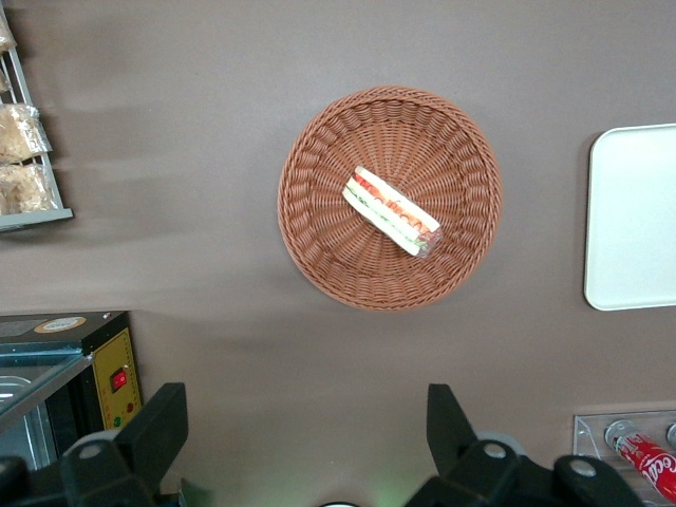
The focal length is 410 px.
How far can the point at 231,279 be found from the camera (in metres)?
0.610

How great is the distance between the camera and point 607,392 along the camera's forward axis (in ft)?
2.125

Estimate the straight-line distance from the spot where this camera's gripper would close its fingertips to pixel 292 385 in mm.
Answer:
508

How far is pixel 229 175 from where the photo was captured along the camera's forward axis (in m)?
0.579

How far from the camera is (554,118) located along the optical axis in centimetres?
56.4

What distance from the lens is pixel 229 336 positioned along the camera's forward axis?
62.9 centimetres

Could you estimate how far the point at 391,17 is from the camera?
53.9 centimetres

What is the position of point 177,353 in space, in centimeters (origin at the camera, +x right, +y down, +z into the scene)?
(-25.3, 14.6, 63.4)

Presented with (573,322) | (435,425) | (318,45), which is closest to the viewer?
(435,425)

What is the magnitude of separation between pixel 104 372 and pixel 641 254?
0.781 meters

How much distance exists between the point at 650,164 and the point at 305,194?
0.488 m

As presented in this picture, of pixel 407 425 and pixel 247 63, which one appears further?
pixel 407 425

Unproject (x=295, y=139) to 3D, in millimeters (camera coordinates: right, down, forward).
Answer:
(-64, -166, 570)

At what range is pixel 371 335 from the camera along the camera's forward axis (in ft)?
2.062

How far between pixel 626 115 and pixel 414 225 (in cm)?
35.2

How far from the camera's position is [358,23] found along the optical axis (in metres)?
0.540

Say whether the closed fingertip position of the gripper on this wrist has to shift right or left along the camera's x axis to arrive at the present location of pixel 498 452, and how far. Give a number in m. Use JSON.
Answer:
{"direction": "right", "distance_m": 0.051}

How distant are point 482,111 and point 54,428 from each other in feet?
2.296

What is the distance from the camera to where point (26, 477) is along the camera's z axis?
0.102m

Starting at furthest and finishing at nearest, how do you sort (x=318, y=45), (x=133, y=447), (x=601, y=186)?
(x=601, y=186), (x=318, y=45), (x=133, y=447)

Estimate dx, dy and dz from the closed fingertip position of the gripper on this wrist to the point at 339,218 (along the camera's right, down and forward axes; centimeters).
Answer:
(1.0, -11.1, 42.6)

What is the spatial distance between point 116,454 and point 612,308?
68.7 cm

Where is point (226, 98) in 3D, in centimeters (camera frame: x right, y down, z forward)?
(-15.7, -21.9, 55.9)

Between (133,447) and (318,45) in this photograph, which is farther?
(318,45)

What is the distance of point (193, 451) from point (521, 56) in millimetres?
772

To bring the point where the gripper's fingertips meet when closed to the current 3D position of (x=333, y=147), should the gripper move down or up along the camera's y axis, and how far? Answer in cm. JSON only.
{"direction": "up", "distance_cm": 20.7}

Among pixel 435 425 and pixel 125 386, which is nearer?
pixel 435 425
